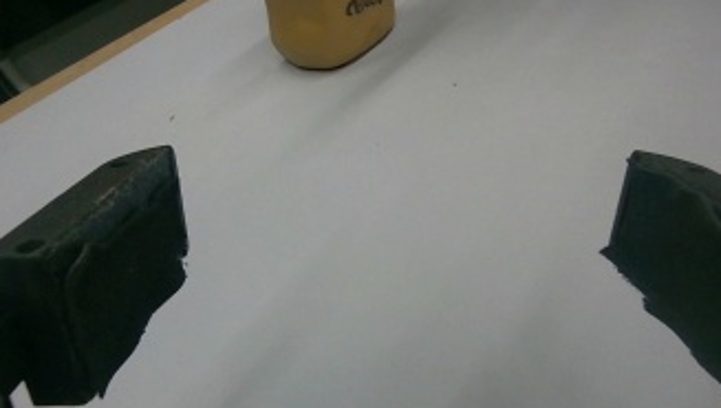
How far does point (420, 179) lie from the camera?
211 millimetres

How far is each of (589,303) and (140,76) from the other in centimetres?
34.3

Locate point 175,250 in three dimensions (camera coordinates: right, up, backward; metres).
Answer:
(-0.036, -0.009, -0.094)

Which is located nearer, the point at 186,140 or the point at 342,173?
the point at 342,173

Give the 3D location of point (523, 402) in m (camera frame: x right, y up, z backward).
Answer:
(0.046, -0.056, -0.137)

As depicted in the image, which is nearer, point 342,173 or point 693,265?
point 693,265

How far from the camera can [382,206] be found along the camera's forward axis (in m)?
0.20

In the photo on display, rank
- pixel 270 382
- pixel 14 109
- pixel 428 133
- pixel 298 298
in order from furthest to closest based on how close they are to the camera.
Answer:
pixel 14 109, pixel 428 133, pixel 298 298, pixel 270 382

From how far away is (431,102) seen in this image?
25.0cm

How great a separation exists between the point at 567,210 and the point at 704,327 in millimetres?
112

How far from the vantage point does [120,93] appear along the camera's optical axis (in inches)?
13.57

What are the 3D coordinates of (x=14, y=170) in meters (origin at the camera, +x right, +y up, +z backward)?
(-0.218, 0.021, -0.298)

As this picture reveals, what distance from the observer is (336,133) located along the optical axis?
9.82 inches

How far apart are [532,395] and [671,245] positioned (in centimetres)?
7.7

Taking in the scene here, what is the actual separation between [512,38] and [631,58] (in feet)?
0.22

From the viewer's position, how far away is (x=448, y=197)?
20.0cm

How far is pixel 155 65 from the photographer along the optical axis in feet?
1.21

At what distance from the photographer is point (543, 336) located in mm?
149

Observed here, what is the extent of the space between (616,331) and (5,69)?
1687 millimetres

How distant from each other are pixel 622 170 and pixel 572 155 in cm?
2.1

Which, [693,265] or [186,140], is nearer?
[693,265]

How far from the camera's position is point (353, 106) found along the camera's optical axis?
264 millimetres

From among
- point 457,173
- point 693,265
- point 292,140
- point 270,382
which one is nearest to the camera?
point 693,265
